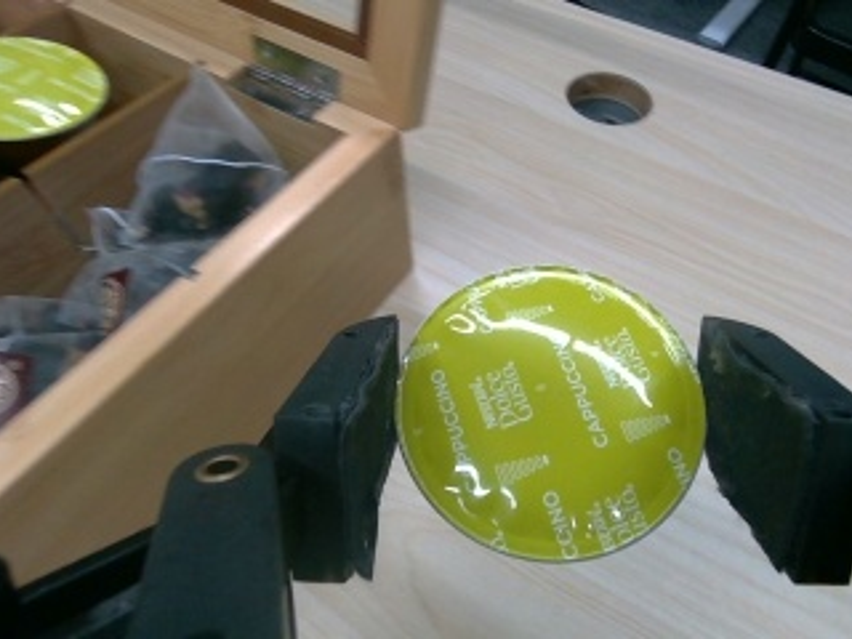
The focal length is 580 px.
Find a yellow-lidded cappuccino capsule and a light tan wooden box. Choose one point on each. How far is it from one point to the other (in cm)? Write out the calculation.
Yellow-lidded cappuccino capsule: at (549, 406), depth ≈ 8.4 cm
Light tan wooden box: at (179, 392), depth ≈ 15.5 cm
Difference across the image ≈ 9.3 cm
Depth difference = 15.5 − 8.4 = 7.1 cm
Straight-line distance = √(difference across the image² + depth difference²) = √(9.3² + 7.1²) = 11.7 cm
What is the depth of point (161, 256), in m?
0.16
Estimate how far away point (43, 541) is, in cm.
13.6
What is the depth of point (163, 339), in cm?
14.2
